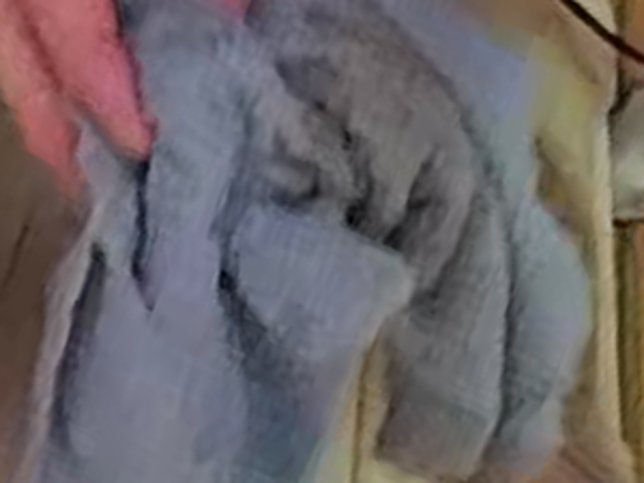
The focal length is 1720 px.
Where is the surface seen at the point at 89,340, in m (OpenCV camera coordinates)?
(-0.049, 0.021, 0.357)

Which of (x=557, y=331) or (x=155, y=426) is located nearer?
(x=155, y=426)

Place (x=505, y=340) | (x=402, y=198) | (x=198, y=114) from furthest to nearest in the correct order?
(x=505, y=340), (x=402, y=198), (x=198, y=114)

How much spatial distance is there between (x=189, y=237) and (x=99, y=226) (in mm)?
19

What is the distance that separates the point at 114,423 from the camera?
0.369m

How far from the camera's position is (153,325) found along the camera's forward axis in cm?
35.2

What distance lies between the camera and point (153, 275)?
0.347 m

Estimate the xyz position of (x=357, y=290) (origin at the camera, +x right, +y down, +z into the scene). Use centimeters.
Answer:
(0.7, 1.0, 36.0)

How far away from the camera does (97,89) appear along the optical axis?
13.39 inches

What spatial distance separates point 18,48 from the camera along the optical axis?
34.2 centimetres

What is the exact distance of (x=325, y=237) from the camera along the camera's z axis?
360 millimetres

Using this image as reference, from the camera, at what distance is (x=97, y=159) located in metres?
0.346

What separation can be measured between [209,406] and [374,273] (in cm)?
4.8

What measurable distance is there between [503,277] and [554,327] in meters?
0.027

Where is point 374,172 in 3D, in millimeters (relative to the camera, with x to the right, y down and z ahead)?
(12, -15, 378)

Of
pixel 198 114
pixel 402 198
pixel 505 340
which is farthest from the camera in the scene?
pixel 505 340

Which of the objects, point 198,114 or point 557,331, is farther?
point 557,331

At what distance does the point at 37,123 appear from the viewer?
1.135 feet

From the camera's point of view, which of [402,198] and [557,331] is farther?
[557,331]

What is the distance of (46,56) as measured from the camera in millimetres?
342

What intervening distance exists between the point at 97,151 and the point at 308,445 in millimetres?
118

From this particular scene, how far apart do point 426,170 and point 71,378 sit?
92mm

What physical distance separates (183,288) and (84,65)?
1.95 inches
